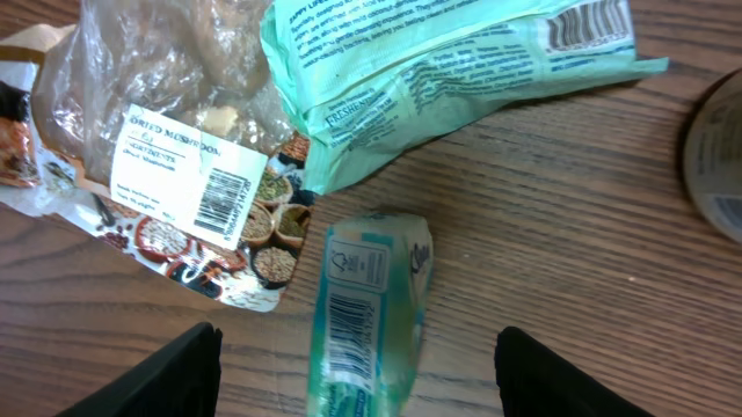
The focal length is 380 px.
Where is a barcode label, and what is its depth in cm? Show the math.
Location: (594, 24)
Edges: (542, 34), (629, 17)
Span in pixels = sqrt((629 - 542)**2 + (34 - 17)**2) = 89 px
Physical span ~ 2.8 cm
Distance from the camera = focal length * physical span / span in pixels = 380 * 2.8 / 89 = 12.0 cm
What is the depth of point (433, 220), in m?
0.151
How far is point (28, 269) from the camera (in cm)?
19.3
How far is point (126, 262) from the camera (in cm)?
18.1
